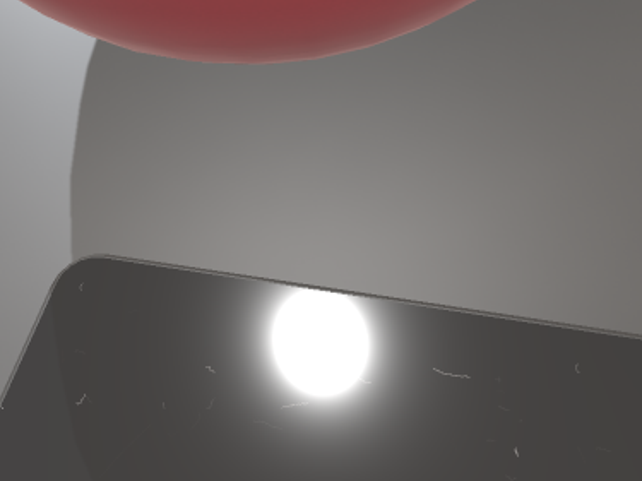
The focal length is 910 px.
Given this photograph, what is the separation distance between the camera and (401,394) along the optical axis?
0.536ft

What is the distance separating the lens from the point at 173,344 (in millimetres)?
175

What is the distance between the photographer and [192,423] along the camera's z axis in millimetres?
165

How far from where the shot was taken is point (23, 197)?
0.213 meters

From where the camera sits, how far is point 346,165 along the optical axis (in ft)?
0.677

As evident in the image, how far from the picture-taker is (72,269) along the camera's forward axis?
0.188 metres
